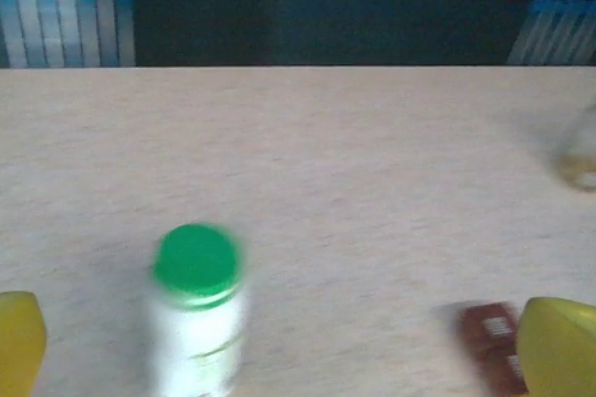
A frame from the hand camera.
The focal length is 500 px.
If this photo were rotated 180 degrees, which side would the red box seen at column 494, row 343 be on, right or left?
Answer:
left
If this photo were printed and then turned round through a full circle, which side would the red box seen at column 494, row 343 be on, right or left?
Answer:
right
